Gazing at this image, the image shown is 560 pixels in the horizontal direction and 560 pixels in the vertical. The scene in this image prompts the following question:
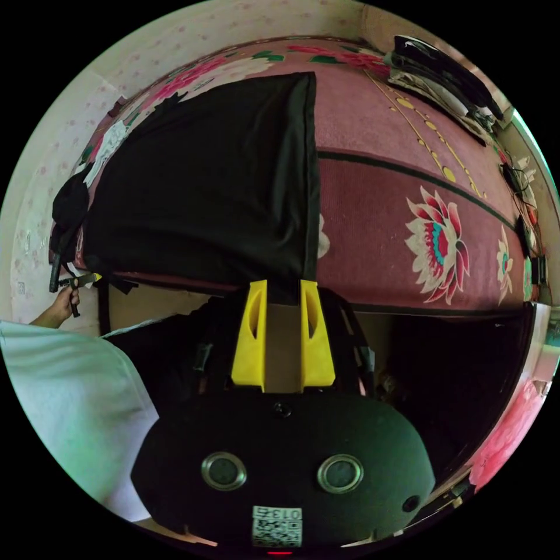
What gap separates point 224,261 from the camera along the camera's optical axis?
0.23 metres

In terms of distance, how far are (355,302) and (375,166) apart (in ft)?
0.68

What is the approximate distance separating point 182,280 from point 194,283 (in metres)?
0.03

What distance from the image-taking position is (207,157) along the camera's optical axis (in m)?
0.22

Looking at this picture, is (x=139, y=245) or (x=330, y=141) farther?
(x=139, y=245)

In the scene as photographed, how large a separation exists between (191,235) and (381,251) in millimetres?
277

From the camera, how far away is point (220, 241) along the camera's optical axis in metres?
0.22

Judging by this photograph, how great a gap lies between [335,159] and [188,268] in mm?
281

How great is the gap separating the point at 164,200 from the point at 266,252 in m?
0.23

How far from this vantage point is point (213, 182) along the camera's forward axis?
0.720ft

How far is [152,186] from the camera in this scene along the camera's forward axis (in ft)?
0.79

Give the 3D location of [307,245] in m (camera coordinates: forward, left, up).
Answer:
(0.201, -0.033, 0.051)

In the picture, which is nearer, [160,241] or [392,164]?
[392,164]

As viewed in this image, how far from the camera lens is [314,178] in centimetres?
19.2

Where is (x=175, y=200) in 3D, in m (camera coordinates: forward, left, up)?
(0.230, 0.186, 0.148)

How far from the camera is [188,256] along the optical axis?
0.23 metres

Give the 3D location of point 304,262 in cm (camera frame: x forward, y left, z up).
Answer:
(20.3, -3.0, 2.9)

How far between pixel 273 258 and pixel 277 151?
16.5 centimetres

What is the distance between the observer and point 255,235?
21.0cm

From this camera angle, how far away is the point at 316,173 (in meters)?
0.19
